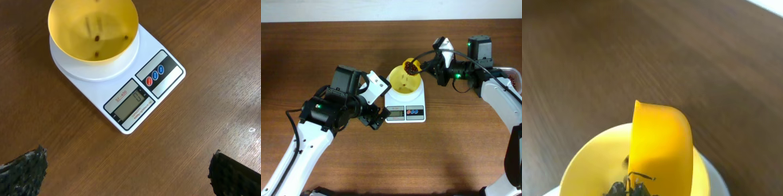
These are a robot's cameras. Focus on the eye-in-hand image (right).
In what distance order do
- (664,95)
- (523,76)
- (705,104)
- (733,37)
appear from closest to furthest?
(705,104) < (664,95) < (733,37) < (523,76)

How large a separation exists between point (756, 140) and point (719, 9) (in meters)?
0.28

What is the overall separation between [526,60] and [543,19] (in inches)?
5.59

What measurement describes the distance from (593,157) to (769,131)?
0.658 feet

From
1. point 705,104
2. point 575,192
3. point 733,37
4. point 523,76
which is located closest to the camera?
point 575,192

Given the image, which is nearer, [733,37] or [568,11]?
[733,37]

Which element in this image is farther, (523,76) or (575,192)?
(523,76)

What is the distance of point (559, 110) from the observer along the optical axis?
38.2 centimetres

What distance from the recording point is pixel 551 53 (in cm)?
48.3

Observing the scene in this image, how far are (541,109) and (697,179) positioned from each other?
28.5 cm

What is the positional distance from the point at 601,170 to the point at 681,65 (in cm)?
21.6

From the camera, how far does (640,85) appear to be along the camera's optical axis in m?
0.39

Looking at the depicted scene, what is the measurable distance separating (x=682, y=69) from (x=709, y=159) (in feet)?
0.50

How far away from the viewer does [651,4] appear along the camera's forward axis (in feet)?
1.75

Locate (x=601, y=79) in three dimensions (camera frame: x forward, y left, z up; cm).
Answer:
(41.1, 8.3, 3.0)

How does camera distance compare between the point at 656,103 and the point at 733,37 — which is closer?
the point at 656,103

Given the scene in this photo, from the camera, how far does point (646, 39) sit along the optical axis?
1.501 ft

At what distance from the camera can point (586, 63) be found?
0.45 meters

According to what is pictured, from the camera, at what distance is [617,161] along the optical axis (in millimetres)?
253

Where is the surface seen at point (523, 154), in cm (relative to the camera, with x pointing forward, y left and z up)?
(33.9, 17.6, -7.7)

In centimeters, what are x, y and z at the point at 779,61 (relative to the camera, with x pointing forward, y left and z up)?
(37.2, -17.5, 5.0)

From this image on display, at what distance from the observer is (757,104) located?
13.07 inches

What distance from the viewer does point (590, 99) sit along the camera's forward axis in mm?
386
